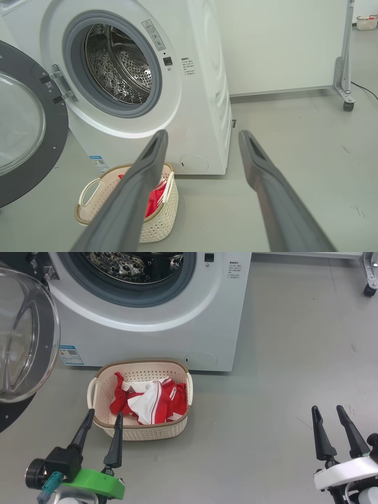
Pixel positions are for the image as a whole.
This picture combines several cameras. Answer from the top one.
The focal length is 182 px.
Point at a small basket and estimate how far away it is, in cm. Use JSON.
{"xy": [367, 22], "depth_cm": 196.8}
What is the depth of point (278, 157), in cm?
69.5
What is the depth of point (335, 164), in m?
0.610
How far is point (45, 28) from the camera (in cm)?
48.9
